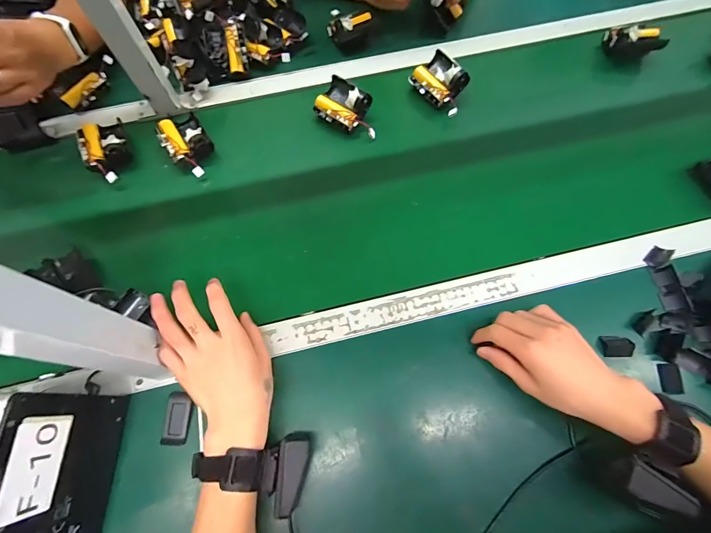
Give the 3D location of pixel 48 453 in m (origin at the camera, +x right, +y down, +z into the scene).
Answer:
(-0.264, 0.161, 0.296)

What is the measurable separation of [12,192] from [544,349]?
95.6cm

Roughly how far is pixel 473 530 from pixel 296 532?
0.180m

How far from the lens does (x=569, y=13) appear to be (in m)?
0.946

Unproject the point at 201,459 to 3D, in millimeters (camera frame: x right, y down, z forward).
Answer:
(-149, 187, 333)

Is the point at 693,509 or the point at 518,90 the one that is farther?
the point at 518,90

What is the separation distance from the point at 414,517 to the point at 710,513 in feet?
0.879

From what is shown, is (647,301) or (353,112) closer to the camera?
(647,301)

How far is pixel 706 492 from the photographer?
315 millimetres

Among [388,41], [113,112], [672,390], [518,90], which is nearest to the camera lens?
[672,390]

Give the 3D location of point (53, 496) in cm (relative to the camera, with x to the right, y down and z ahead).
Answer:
(-26.2, 20.0, 29.8)

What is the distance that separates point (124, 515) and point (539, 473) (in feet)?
1.454

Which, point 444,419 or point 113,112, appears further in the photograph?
point 113,112

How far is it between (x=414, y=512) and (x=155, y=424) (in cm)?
30.3

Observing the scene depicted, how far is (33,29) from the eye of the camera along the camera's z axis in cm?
45.0

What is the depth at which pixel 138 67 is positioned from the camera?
502 millimetres

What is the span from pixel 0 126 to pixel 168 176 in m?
0.269

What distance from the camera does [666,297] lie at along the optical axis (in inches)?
17.02

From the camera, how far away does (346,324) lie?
17.15 inches

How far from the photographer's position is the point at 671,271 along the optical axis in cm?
43.3

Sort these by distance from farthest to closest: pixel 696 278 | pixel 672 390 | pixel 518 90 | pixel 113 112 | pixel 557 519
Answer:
1. pixel 518 90
2. pixel 113 112
3. pixel 696 278
4. pixel 672 390
5. pixel 557 519

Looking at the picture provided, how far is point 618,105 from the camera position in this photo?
2.212ft

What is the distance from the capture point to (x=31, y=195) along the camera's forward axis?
0.703m
